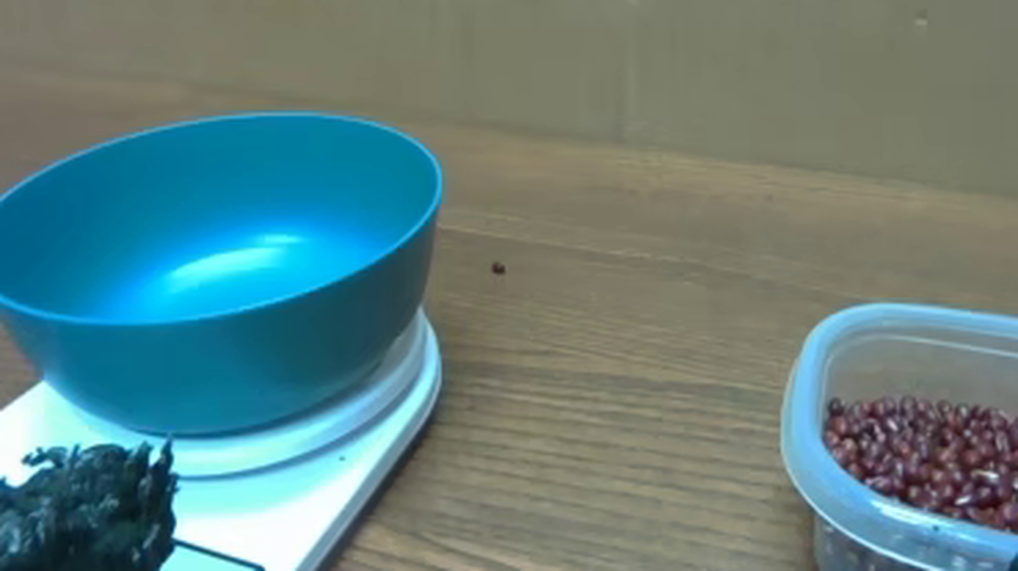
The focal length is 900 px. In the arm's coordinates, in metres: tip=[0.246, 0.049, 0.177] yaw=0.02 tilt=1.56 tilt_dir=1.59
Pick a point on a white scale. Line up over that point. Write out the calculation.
White scale: pixel (277, 486)
Spot straight below the gripper: below the picture
Error right in the picture ≈ -0.112 m
Error up in the picture ≈ 0.162 m
Picture right, in the arm's axes = (cos(yaw), sin(yaw)) = (cos(0.02), sin(0.02)) = (1.000, 0.020)
Picture up, in the arm's axes = (-sin(yaw), cos(yaw)) = (-0.020, 1.000)
Move = error right * picture right + error up * picture up = -0.112 * (1.000, 0.020) + 0.162 * (-0.020, 1.000) = (-0.115, 0.160) m
Goal = tip + move = (0.246, 0.049) + (-0.115, 0.160) = (0.131, 0.209) m
Length of the move = sqrt((-0.115)^2 + 0.160^2) = 0.197 m
Lined up before moving (within 0.02 m)? 0.197 >= 0.02, so no
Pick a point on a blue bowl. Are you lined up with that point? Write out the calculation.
Blue bowl: pixel (197, 263)
Spot straight below the gripper: below the picture
Error right in the picture ≈ -0.182 m
Error up in the picture ≈ 0.270 m
Picture right, in the arm's axes = (cos(yaw), sin(yaw)) = (cos(0.02), sin(0.02)) = (1.000, 0.020)
Picture up, in the arm's axes = (-sin(yaw), cos(yaw)) = (-0.020, 1.000)
Move = error right * picture right + error up * picture up = -0.182 * (1.000, 0.020) + 0.270 * (-0.020, 1.000) = (-0.187, 0.266) m
Goal = tip + move = (0.246, 0.049) + (-0.187, 0.266) = (0.059, 0.315) m
Length of the move = sqrt((-0.187)^2 + 0.266^2) = 0.325 m
Lined up (within 0.02 m)? 0.325 >= 0.02, so no
